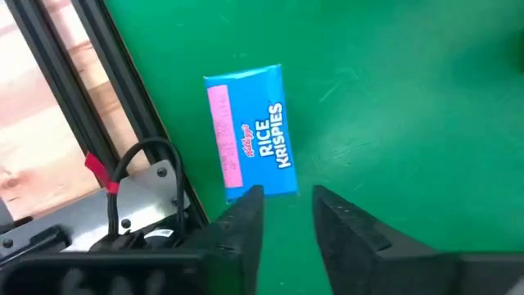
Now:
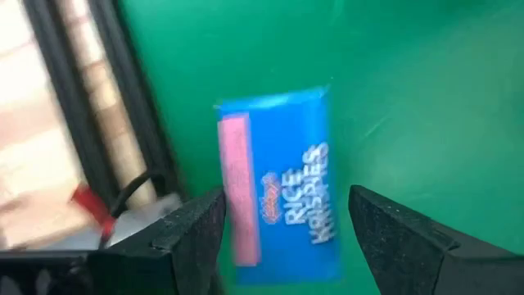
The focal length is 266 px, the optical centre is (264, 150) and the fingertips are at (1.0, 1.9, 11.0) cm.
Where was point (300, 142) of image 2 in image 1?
[266, 99]
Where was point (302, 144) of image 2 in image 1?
[267, 101]
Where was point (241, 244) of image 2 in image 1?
[230, 173]
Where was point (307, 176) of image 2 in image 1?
[273, 122]
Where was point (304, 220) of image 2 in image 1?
[272, 152]
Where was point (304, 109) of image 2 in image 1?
[267, 79]
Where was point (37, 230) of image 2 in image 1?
[39, 203]
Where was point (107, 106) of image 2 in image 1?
[96, 84]
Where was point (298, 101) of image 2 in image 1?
[260, 72]
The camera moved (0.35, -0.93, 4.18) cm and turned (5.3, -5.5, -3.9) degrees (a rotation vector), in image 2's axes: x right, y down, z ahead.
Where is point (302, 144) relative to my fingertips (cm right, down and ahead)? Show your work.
Match in image 1: (267, 101)
Lens distortion: small
With the camera's turn undone = (267, 101) rotated by (-5.3, 5.5, 3.9) degrees = (295, 127)
Parallax in y = 127 - 144 = -17 px
Pixels from centre = 127 - 150 = -23 px
Depth = (focal length × move down - pixels from centre × move ahead) / parallax = (266 × (-0.93) - (-23) × 4.18) / (-17) = (-247.38 - (-96.14)) / (-17) = -151.24 / (-17) = 8.9 cm
Right of the camera = (x - centre x) × depth / focal length = (302 - 264) × 8.9 / 266 = 1.3 cm
Down from the camera = (y - centre y) × depth / focal length = (144 - 150) × 8.9 / 266 = -0.2 cm
From the fingertips = (right, down, depth) - fingertips = (1.3, -0.2, 8.9) - (1.0, 1.9, 11.0) = (0.3, -2.1, -2.1) cm
If I closed now, would that point be between the fingertips? no
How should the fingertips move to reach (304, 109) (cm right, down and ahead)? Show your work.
Match in image 1: (267, 79)
Lens distortion: small
With the camera's turn undone = (267, 79) rotated by (-5.3, 5.5, 3.9) degrees = (296, 106)
Parallax in x = 296 - 304 = -8 px, too small to triangulate
Estimated depth ≈ 9.6 cm
Right of the camera = (x - centre x) × depth / focal length = (304 - 264) × 9.6 / 266 = 1.4 cm
Down from the camera = (y - centre y) × depth / focal length = (109 - 150) × 9.6 / 266 = -1.5 cm
From the fingertips = (right, down, depth) - fingertips = (1.4, -1.5, 9.6) - (1.0, 1.9, 11.0) = (0.4, -3.4, -1.4) cm
If I closed now, would that point be between the fingertips? no
